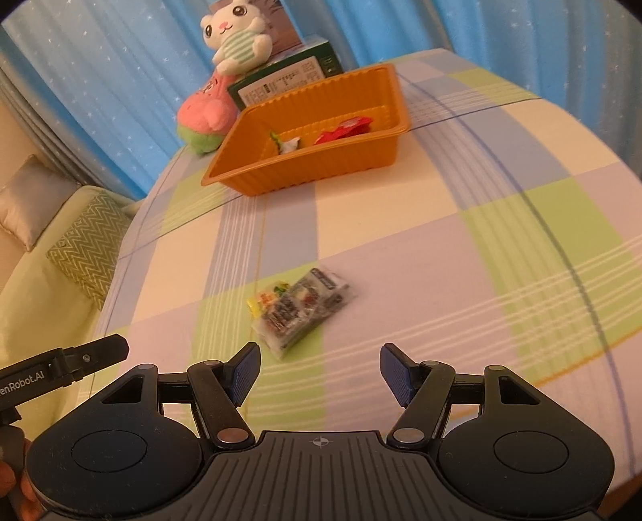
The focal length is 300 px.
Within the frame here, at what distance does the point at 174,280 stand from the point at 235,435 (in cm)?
37.3

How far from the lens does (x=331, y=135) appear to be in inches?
14.27

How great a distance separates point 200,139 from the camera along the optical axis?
0.560 metres

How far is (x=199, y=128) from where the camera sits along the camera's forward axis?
54.0 cm

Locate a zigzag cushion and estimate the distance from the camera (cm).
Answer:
[87,249], 95.9 cm

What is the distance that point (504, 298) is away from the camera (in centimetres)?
19.9

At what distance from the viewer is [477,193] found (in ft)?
0.866

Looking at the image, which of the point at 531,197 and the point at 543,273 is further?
the point at 531,197

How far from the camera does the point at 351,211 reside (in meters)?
0.318

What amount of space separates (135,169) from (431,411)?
60.27 inches

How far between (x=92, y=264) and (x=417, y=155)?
1243 millimetres

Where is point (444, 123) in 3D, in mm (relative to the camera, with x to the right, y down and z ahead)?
(169, -211, 347)

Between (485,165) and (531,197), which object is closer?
(531,197)

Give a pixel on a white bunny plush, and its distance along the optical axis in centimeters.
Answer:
[239,37], 39.7 centimeters

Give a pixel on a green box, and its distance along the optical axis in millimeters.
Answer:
[285,81], 448 millimeters

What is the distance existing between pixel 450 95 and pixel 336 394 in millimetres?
462

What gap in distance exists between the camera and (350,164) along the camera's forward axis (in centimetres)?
33.6

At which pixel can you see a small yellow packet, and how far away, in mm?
(267,299), 276 mm

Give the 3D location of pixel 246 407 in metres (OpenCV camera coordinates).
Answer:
(-0.064, 0.111, 0.233)

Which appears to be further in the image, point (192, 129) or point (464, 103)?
point (192, 129)

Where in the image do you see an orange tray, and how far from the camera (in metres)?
(322, 173), 0.357 metres

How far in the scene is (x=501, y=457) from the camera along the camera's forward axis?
44 mm
